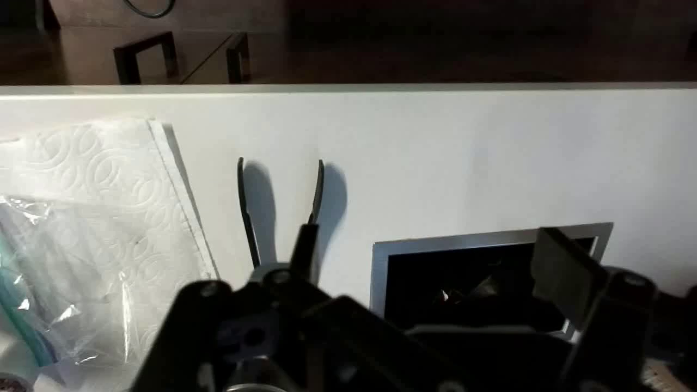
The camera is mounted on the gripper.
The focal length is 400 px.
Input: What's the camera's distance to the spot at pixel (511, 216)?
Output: 43.6 centimetres.
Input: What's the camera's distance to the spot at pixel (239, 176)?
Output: 34.7 centimetres.
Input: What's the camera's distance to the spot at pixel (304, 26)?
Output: 111.0 centimetres.
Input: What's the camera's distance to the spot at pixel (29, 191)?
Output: 32.7 centimetres.
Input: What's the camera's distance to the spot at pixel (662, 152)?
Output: 43.5 centimetres.
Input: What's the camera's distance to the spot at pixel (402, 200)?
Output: 40.0 centimetres.
